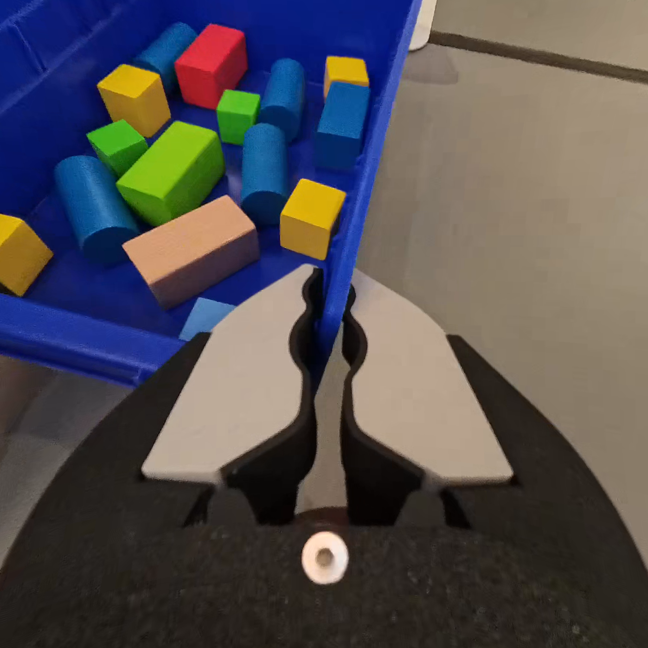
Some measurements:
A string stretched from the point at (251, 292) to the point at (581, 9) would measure 52 cm.
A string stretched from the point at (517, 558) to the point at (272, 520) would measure 17 cm.
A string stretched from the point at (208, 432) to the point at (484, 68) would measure 43 cm.
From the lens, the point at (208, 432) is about 7 cm away.
